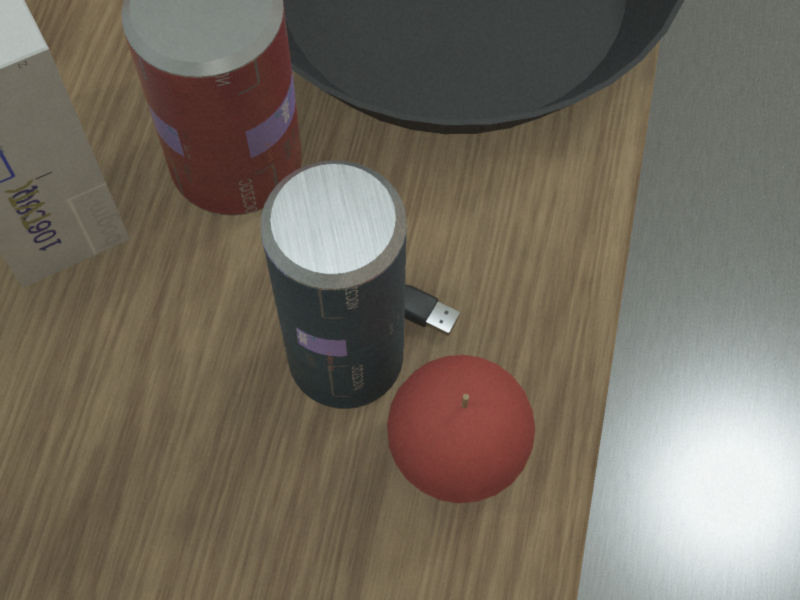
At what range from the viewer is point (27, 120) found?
1.531 feet

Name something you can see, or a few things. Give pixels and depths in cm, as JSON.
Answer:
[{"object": "can", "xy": [218, 96], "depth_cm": 48.8}]

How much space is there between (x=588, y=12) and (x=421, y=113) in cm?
10.9

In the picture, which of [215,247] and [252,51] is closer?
[252,51]

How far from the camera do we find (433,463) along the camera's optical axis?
0.48 metres

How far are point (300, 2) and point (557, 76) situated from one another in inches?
5.57

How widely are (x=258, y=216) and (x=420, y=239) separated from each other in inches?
3.15

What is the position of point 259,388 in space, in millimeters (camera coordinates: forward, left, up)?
(545, 64, -40)

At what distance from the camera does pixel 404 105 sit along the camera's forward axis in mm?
605

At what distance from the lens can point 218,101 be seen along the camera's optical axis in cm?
49.1

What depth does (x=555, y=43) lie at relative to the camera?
622mm

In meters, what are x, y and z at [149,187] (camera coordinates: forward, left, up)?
(0.589, 0.124, 0.056)

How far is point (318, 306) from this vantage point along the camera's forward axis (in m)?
0.44

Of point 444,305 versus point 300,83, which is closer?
point 444,305

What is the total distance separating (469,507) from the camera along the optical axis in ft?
1.71

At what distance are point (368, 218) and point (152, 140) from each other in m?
0.21

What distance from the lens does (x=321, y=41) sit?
622mm
